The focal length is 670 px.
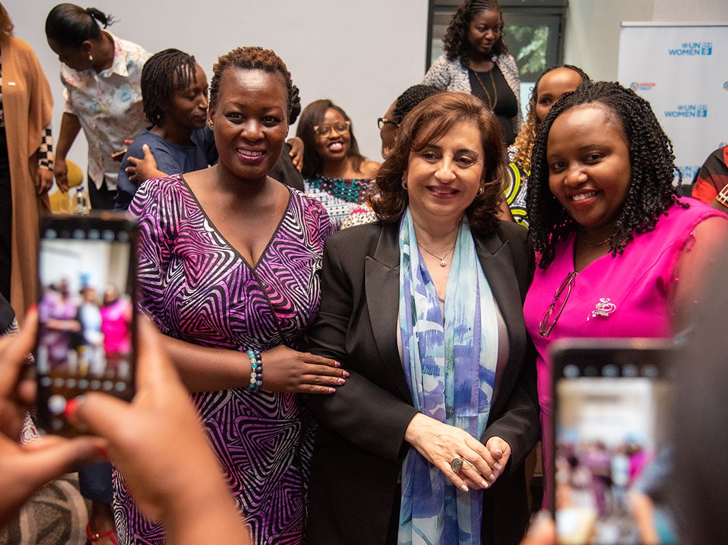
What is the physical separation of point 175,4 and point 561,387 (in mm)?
5693

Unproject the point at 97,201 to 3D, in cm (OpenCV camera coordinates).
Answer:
(-159, -43, 398)

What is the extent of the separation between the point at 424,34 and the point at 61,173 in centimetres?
316

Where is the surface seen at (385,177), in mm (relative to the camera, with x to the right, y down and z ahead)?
(64, -288, 2026)

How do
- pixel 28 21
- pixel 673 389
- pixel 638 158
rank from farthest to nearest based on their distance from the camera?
pixel 28 21, pixel 638 158, pixel 673 389

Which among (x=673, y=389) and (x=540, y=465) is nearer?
(x=673, y=389)

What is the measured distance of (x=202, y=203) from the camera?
187cm

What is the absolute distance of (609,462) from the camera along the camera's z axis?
27.6 inches

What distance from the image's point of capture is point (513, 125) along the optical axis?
13.8 ft

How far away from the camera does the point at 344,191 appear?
3421 mm

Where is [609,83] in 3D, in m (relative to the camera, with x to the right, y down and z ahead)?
(0.66, -0.51, 1.81)

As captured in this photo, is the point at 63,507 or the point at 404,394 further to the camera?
the point at 63,507

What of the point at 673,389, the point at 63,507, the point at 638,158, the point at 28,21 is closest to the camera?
the point at 673,389

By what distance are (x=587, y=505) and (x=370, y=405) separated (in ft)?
3.63

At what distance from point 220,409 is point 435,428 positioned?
1.93ft

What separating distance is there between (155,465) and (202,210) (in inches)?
50.0

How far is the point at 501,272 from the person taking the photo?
1.92 meters

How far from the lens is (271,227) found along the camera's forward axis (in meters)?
1.91

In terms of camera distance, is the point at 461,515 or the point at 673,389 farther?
the point at 461,515

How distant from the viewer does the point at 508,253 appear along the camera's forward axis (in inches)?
77.1

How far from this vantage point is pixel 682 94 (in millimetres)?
5110

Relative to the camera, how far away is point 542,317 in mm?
1744

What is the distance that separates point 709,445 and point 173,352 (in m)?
1.47
